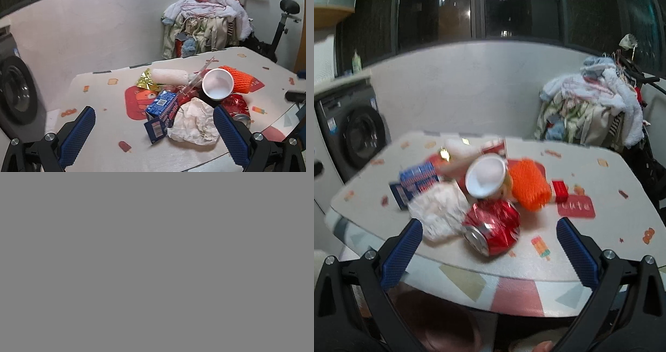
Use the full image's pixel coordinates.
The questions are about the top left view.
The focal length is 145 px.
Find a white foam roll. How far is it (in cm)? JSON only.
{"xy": [169, 76], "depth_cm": 43.5}
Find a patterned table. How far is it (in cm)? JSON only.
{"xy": [106, 143], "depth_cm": 31.3}
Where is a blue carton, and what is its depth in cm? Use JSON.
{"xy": [162, 108], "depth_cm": 30.8}
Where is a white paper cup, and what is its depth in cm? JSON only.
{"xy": [217, 83], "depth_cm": 36.4}
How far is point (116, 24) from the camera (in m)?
1.19
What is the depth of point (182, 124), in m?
0.31
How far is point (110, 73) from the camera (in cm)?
64.4
